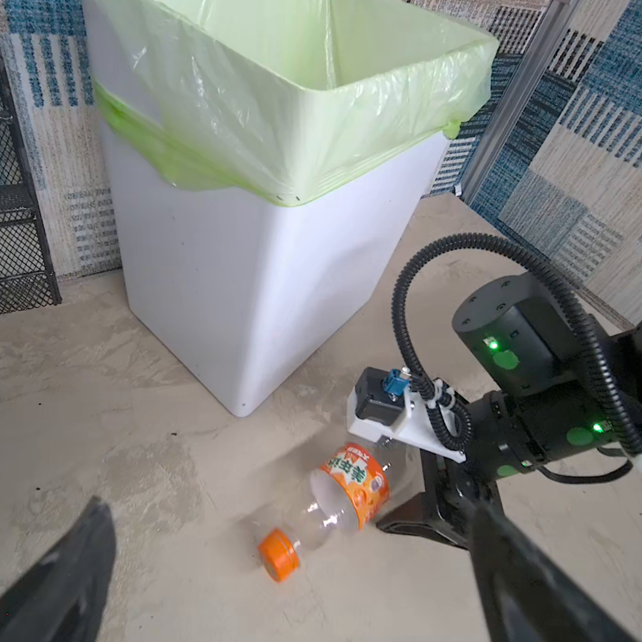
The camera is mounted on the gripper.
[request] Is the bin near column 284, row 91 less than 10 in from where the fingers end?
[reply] Yes.
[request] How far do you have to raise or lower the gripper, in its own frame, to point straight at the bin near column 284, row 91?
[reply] Up 3.1 in.
